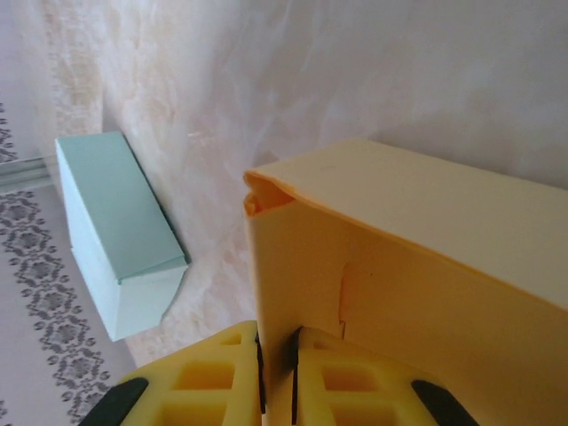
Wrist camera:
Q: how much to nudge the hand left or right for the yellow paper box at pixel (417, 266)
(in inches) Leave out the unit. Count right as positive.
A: 1.3
